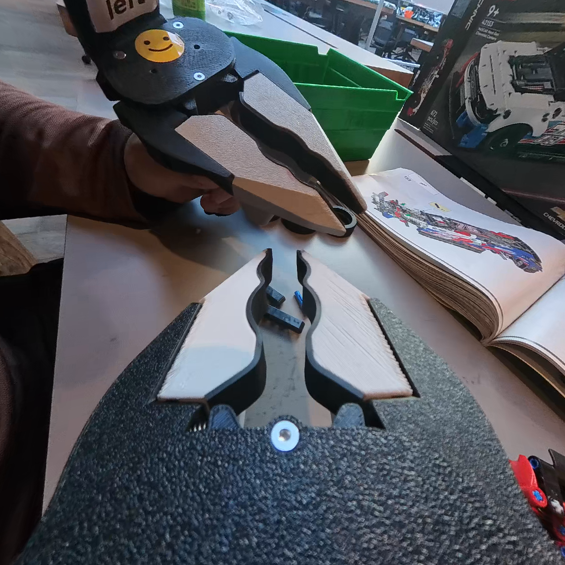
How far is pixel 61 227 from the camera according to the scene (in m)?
1.06

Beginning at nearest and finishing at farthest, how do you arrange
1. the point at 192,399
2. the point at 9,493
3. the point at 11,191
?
1. the point at 192,399
2. the point at 9,493
3. the point at 11,191

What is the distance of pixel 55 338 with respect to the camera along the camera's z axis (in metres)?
0.26

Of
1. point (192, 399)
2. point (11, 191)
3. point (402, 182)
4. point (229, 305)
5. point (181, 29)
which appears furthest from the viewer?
point (402, 182)

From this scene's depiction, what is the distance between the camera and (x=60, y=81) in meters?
1.92

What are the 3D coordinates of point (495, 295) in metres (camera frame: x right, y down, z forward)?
(0.183, 0.011, 0.209)

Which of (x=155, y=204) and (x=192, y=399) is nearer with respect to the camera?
(x=192, y=399)

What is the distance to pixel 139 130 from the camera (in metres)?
0.12

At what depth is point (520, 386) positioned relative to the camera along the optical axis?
20.3cm

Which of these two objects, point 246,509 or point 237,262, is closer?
point 246,509

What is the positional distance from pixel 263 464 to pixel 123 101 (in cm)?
17.0

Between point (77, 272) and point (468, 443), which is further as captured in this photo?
point (77, 272)

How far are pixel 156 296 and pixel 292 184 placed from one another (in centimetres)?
13.9

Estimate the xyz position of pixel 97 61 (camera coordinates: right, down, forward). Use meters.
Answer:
(-0.101, -0.121, 0.134)

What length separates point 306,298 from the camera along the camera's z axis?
0.348 ft

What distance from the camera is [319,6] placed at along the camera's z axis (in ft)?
8.23

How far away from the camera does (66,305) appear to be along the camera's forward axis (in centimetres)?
17.8

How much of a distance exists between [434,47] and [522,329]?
61.4cm

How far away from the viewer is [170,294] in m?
0.20

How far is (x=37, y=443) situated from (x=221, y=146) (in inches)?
9.84

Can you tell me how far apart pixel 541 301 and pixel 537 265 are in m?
0.04

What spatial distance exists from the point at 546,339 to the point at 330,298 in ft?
0.71

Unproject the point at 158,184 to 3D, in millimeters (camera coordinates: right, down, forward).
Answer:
(-102, -81, 204)
